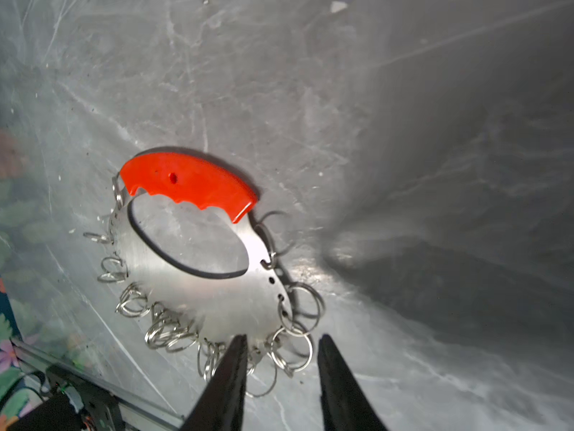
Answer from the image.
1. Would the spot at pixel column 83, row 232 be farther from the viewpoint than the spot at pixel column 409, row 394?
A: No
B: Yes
B
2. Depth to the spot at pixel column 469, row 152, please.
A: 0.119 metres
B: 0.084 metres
B
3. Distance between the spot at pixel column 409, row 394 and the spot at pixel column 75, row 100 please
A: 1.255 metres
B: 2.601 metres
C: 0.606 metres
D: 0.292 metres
D
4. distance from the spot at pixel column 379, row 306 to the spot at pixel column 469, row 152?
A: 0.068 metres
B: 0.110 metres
A
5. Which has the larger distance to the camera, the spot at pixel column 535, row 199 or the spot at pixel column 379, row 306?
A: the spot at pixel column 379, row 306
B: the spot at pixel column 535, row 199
A
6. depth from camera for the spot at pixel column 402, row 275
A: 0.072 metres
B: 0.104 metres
B
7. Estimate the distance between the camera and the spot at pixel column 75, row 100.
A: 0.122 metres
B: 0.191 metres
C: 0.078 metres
B
